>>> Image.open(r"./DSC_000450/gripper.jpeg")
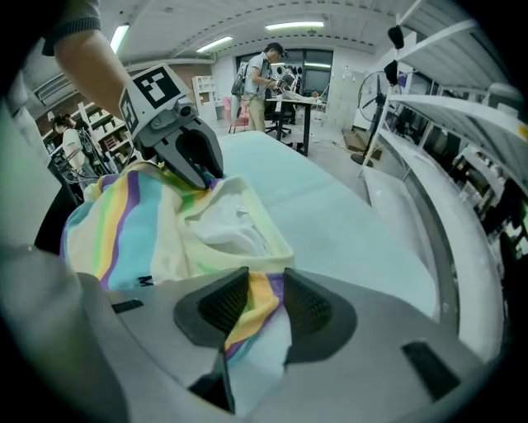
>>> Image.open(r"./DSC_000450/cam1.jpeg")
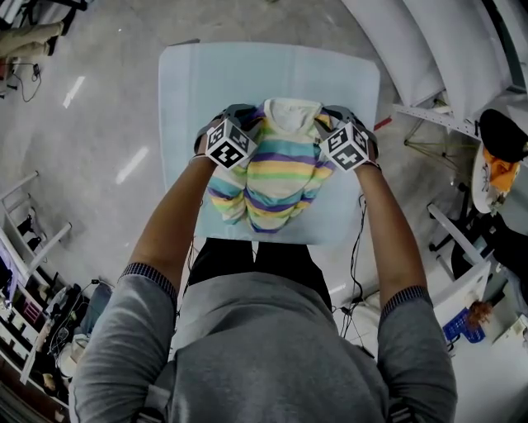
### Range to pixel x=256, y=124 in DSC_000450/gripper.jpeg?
approx. 168.1 centimetres

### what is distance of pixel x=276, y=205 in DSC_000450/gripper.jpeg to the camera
approx. 16.9 centimetres

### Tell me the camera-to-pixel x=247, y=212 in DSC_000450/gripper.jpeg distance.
approx. 15.0 centimetres

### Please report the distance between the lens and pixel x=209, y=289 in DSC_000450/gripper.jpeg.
approx. 6.7 centimetres

